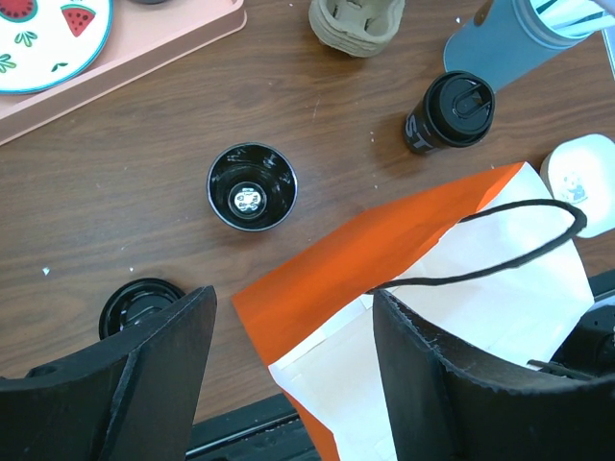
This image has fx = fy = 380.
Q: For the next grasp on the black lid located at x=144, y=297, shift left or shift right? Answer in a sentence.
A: Aligning the TCP with the black lid located at x=144, y=297 requires a shift to the left.
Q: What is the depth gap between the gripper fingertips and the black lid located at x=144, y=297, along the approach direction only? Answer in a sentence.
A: The axial distance from the jaws to the black lid located at x=144, y=297 is 13.8 cm.
